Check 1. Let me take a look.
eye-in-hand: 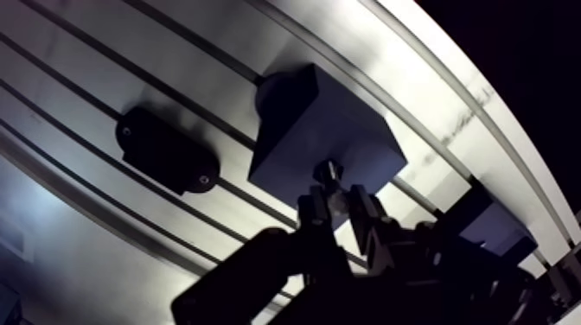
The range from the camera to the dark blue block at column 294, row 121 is 19.4 centimetres.
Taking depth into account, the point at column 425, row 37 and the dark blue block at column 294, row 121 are 12.8 centimetres apart.
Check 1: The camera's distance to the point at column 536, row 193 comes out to 29.0 centimetres.
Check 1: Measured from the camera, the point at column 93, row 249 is 35.6 centimetres away.
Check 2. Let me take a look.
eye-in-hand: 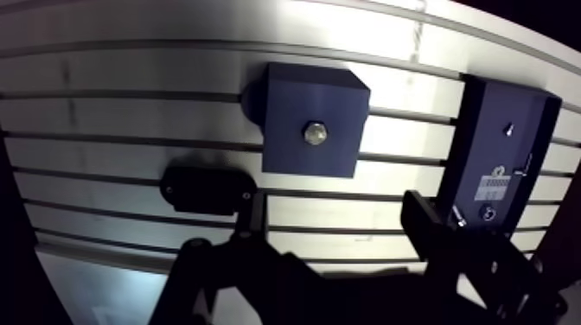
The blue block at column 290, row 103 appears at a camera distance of 23.4 centimetres.
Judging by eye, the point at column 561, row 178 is 35.5 centimetres from the camera.
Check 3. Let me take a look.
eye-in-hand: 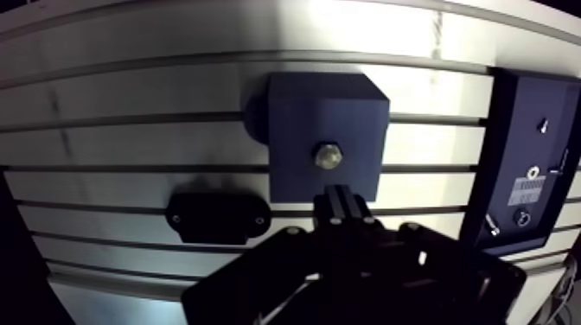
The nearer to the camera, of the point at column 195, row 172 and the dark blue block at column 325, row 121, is the dark blue block at column 325, row 121.
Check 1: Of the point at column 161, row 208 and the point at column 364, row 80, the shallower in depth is the point at column 364, row 80.
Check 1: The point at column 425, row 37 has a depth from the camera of 22.1 centimetres.
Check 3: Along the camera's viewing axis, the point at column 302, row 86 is 21.2 centimetres out.
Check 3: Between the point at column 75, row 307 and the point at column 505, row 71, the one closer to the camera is the point at column 505, row 71.
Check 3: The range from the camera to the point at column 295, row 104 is 19.3 centimetres.
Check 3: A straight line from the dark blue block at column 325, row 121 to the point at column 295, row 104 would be 2.1 centimetres long.
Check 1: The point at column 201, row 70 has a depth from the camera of 24.8 centimetres.
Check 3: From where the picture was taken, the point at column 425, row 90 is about 25.5 centimetres away.
